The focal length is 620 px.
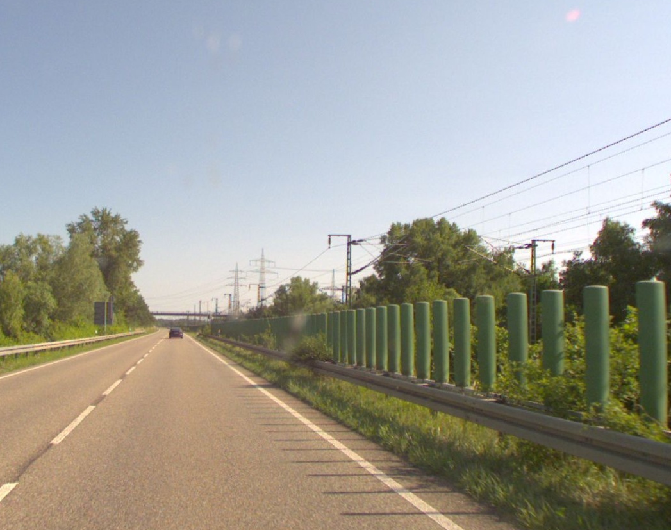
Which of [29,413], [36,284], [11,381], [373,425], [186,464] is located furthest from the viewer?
[36,284]

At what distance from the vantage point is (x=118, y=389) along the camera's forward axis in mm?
14006

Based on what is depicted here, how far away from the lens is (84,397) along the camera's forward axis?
12364mm

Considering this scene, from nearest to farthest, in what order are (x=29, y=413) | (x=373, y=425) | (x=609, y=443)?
(x=609, y=443) < (x=373, y=425) < (x=29, y=413)

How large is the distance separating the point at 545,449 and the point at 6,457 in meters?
5.85

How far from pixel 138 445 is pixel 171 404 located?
4250mm

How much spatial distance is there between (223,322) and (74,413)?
130ft

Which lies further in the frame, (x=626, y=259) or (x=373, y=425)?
(x=626, y=259)

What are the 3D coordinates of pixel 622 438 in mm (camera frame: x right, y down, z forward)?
(2138, 1362, 5529)

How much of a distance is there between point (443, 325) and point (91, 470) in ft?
18.6

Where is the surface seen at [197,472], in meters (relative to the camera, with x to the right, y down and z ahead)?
(-1.44, 2.13, 6.22)

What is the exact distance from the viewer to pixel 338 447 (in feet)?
25.7

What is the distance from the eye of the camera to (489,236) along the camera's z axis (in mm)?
48228

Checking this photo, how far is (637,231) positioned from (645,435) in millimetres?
81403

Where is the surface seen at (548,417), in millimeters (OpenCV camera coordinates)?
(1887, 1437, 6454)

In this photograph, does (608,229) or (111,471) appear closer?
(111,471)

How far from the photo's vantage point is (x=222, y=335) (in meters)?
50.9

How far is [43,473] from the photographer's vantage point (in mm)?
5674

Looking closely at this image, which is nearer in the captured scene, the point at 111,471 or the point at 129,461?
the point at 111,471

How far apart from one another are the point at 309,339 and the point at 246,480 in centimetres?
1035

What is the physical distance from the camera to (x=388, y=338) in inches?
462

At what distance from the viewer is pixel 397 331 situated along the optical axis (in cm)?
1171

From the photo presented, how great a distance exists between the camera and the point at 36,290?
5485 cm
